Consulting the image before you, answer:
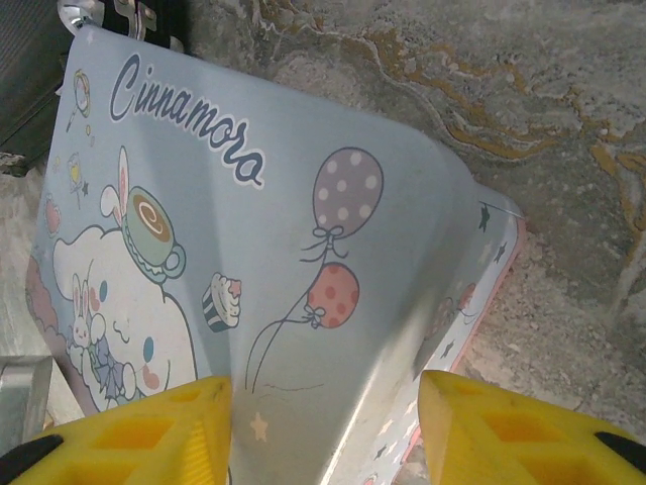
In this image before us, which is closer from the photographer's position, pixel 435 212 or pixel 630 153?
pixel 435 212

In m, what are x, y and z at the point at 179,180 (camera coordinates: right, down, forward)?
(-0.040, -0.017, 0.109)

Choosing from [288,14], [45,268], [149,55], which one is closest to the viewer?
[149,55]

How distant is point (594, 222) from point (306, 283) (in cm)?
8.7

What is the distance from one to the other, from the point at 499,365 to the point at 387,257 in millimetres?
78

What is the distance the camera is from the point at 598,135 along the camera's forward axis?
112 mm

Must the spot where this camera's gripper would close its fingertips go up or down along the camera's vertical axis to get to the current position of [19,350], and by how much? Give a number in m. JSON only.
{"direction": "down", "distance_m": 0.078}

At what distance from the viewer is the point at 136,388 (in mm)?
121

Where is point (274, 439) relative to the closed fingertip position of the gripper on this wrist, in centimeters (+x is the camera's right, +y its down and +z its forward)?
(-1.2, 0.8, -0.7)

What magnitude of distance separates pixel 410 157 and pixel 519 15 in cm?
9.2

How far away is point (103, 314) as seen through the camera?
0.14 metres

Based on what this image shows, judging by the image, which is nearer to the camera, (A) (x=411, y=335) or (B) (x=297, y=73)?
(A) (x=411, y=335)

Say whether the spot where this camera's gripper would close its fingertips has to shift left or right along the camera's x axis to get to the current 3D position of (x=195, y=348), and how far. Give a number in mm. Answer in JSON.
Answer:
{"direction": "left", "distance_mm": 35}

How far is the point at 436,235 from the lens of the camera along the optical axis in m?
0.07

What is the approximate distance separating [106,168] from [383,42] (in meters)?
0.11

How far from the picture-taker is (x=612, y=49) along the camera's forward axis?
0.11m

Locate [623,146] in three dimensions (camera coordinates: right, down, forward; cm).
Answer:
(8.3, -2.7, 10.8)

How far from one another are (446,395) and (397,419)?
0.092ft

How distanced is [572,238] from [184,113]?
0.12 metres

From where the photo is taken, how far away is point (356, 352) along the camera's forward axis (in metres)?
0.08

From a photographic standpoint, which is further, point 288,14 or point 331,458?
point 288,14

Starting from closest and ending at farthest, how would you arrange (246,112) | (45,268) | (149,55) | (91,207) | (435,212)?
(435,212) < (246,112) < (149,55) < (91,207) < (45,268)

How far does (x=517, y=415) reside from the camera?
71 millimetres

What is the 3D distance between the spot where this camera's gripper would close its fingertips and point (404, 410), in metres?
0.02

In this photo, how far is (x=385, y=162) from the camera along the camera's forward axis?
0.244ft

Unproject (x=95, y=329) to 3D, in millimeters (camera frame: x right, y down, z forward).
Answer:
(-81, 31, 138)

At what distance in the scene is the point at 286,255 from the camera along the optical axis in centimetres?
8.6
